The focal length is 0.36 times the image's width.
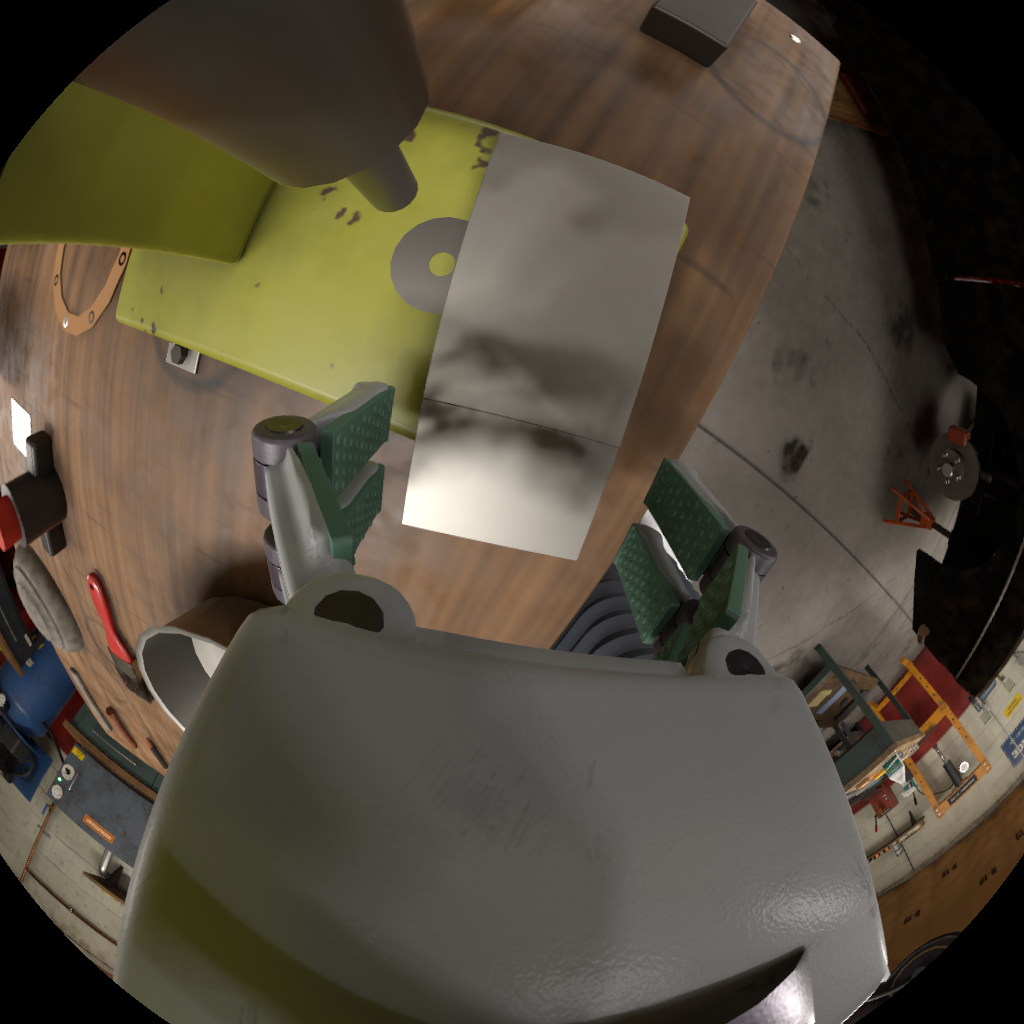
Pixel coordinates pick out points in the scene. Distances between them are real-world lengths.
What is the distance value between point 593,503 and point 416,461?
75mm

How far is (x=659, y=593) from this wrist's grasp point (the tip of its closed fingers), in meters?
0.059

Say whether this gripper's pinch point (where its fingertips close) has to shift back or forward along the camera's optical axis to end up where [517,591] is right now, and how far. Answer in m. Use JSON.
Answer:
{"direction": "forward", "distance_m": 0.096}

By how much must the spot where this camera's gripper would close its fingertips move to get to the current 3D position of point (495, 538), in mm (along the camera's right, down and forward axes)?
(-9, 19, 31)

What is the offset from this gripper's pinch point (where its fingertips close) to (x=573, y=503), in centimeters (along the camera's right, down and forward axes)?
(2.4, 0.4, 2.5)

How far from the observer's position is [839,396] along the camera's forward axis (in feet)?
3.341

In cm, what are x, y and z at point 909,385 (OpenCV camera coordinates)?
(193.7, -61.7, 97.5)

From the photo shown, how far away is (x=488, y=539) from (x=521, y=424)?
0.052 meters

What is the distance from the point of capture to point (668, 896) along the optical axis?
0.017 metres

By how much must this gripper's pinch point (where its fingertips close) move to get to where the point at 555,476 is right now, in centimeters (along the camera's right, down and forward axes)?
(1.5, -0.7, 2.0)

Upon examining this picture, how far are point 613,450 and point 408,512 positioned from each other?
0.292ft

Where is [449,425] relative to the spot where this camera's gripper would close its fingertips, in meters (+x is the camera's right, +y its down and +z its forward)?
(-0.026, -0.026, 0.010)

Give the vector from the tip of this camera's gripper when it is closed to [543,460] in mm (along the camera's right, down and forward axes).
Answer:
(10, -13, 17)

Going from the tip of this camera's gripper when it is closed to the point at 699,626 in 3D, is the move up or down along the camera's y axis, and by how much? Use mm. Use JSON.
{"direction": "down", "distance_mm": 32}

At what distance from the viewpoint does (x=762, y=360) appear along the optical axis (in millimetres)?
976

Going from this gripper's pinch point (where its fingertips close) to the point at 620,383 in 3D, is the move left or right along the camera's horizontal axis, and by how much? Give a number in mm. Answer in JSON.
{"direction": "right", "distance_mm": 40}

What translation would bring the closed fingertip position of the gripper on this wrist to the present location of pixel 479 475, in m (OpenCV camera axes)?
(-0.015, -0.007, 0.019)

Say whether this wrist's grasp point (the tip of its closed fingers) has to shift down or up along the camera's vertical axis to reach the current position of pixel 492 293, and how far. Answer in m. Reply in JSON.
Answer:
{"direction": "up", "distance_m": 0.072}

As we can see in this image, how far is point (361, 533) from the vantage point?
0.393ft

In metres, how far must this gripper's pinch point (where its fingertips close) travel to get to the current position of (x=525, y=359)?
0.049
